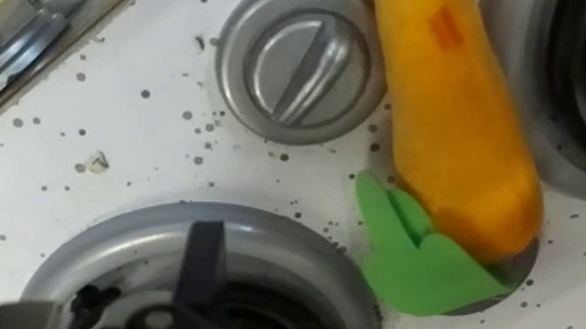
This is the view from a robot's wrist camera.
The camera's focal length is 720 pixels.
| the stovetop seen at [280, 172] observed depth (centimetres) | 24.0 |
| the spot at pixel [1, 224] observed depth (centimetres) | 23.9 |
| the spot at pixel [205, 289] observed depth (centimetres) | 12.1 |
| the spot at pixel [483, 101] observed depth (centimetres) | 19.6 |
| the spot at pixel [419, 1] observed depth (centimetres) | 19.1 |
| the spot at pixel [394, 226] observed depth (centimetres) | 22.4 |
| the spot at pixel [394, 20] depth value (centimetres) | 19.6 |
